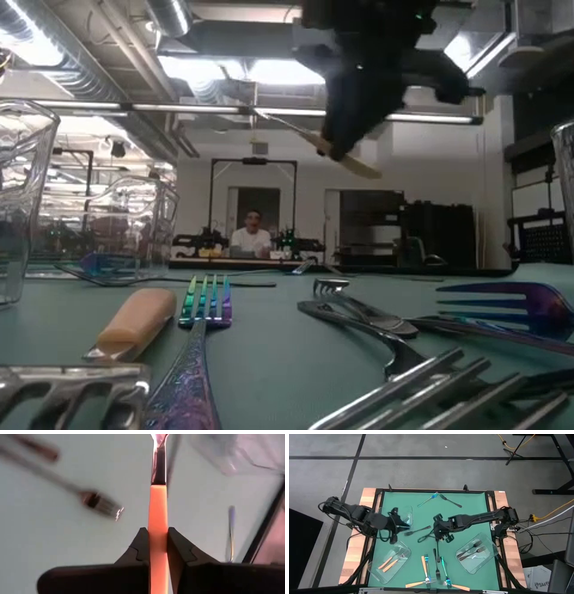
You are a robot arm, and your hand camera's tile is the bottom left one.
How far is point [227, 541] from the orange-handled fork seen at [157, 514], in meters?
I get 0.333 m.

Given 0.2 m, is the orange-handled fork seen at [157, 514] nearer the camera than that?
Yes

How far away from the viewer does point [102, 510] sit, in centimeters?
21.0 cm or so.

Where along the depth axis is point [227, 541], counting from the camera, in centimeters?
35.2 cm or so.

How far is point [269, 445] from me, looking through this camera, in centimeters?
About 36.5 cm from the camera.

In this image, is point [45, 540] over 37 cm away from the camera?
No

